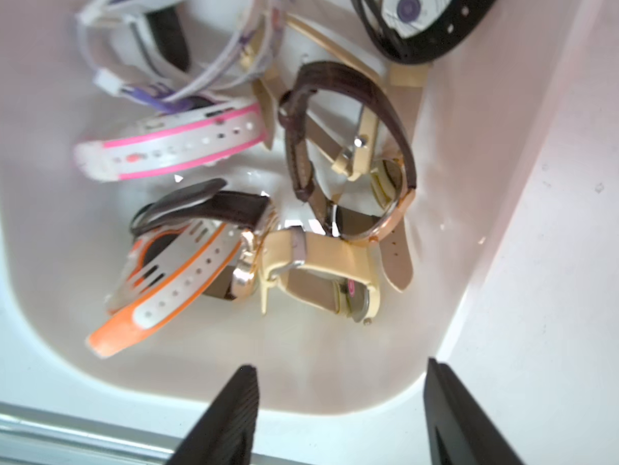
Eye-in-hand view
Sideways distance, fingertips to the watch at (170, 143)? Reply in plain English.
The left-right offset of the watch at (170, 143) with respect to the end effector is 0.061 metres to the left.
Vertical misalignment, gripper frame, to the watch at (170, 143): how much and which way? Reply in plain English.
For the arm to point straight at the watch at (170, 143), its up/down shift in the gripper's own frame is 0.048 metres up.
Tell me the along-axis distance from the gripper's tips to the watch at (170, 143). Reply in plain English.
Counting only the direction the gripper points, the watch at (170, 143) is ahead of the jaw tips by 0.048 metres.
